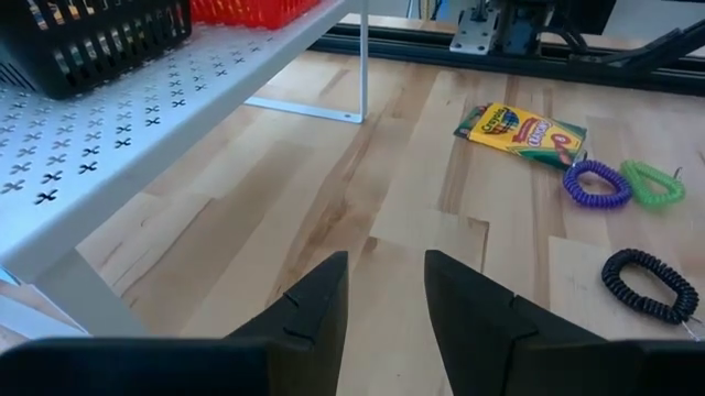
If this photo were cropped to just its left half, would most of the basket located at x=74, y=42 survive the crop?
yes

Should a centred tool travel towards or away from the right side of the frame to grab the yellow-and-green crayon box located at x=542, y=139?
towards

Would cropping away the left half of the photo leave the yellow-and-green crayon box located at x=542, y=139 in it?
yes

